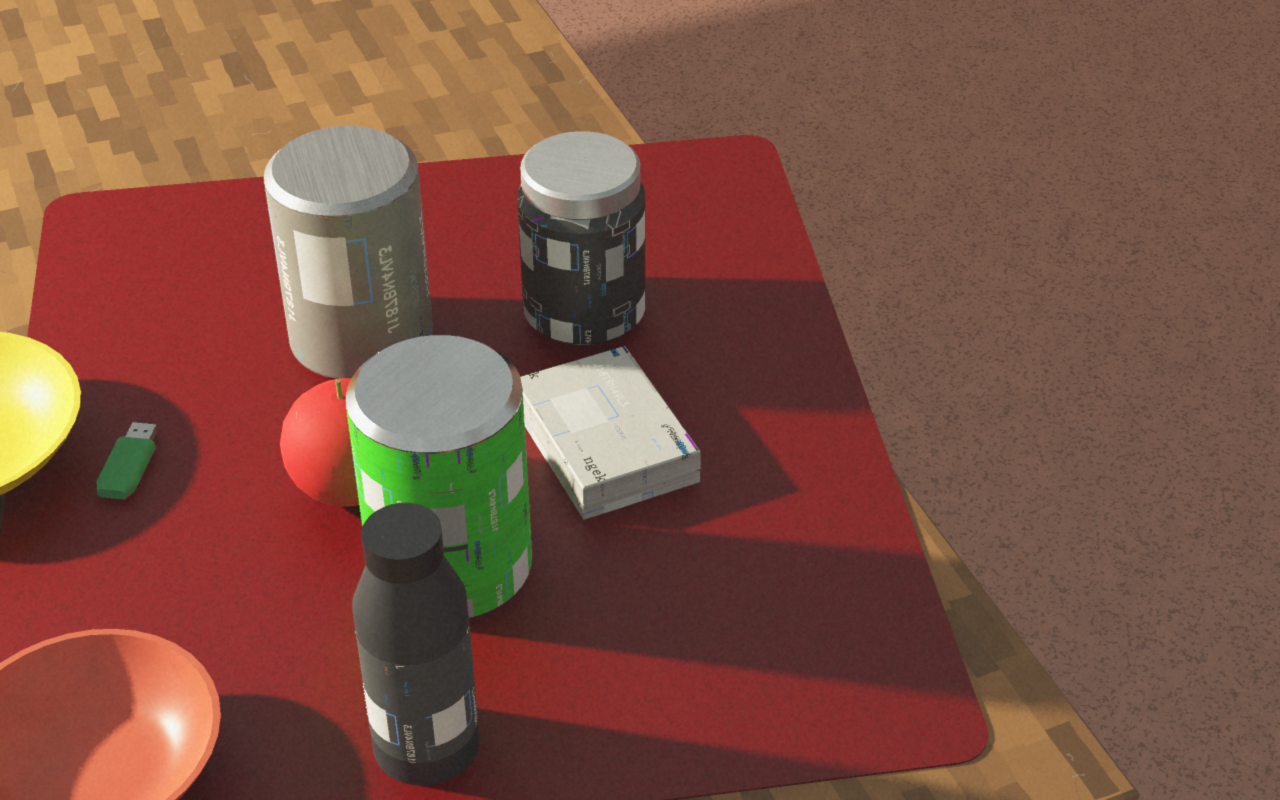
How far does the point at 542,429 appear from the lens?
923 millimetres

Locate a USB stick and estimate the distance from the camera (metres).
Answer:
(127, 462), 0.922 metres

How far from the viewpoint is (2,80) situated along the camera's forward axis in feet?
3.918

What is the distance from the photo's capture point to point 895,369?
85.81 inches

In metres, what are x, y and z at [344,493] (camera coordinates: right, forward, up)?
(-0.135, 0.882, -0.043)

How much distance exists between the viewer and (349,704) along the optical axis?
2.690ft

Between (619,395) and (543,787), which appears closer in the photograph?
(543,787)

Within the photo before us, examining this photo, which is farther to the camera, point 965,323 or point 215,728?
point 965,323

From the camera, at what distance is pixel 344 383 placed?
0.893 metres

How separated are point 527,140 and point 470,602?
0.385 metres

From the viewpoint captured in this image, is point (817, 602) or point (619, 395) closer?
point (817, 602)

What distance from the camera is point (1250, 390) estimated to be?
2.151 metres

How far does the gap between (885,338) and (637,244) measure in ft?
4.210

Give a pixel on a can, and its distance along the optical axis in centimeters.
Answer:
(449,454), 78.4 centimeters

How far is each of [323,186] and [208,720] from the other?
0.878 ft

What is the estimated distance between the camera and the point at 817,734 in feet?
2.649

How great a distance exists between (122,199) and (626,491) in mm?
381

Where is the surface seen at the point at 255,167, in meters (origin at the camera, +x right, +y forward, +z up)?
(-0.224, 1.123, 0.135)

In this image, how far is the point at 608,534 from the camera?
0.896 m
